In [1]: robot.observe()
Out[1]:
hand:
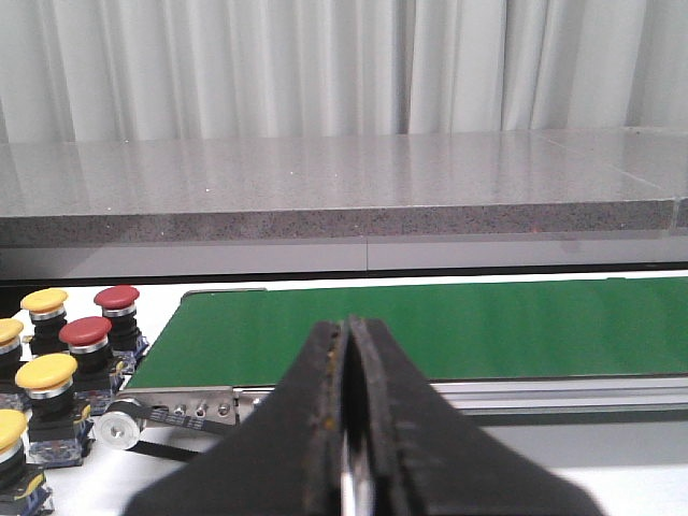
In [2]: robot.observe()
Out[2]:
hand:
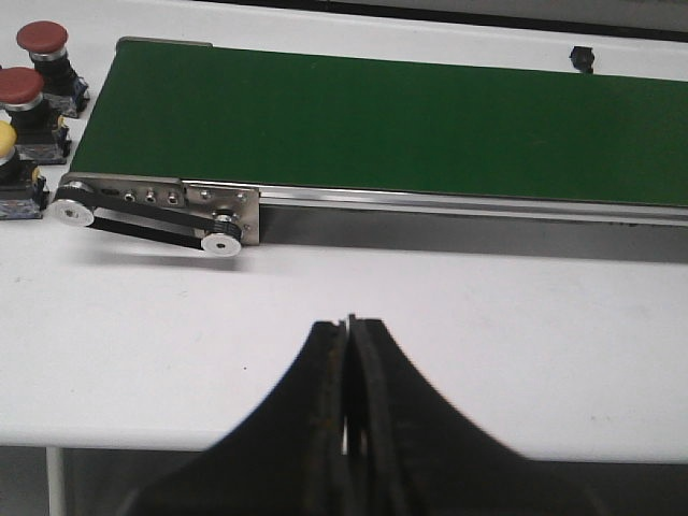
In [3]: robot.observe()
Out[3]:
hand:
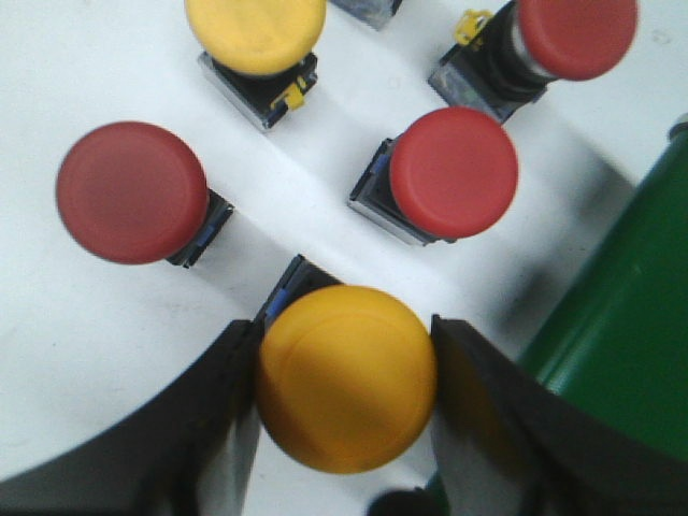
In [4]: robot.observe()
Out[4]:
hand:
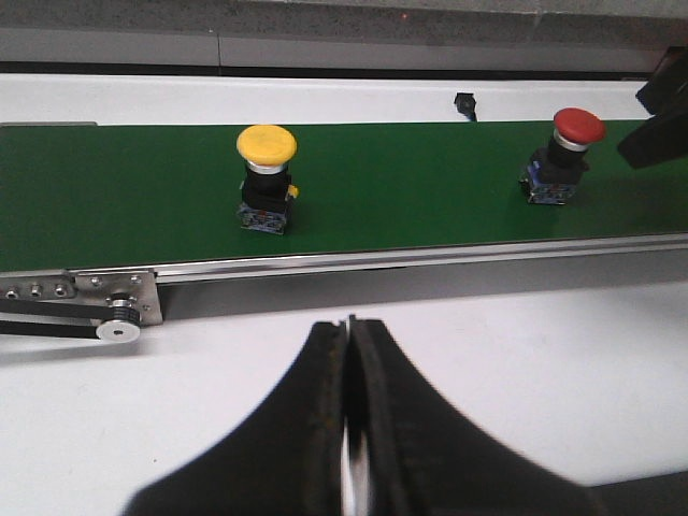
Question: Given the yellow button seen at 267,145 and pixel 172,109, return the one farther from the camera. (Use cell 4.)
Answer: pixel 172,109

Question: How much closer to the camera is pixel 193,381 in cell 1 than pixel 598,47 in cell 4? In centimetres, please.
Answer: 32.2 centimeters

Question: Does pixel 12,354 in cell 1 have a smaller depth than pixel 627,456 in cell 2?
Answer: no

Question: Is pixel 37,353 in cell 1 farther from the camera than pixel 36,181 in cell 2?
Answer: yes

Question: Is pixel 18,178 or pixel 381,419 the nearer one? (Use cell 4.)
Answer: pixel 381,419

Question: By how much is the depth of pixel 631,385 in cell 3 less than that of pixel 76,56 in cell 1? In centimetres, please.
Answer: 88.0 centimeters

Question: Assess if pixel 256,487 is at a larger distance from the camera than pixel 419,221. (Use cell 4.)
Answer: no

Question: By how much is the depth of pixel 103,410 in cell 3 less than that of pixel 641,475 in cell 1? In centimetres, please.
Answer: 14.7 centimeters

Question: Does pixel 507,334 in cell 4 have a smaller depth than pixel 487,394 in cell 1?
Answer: no

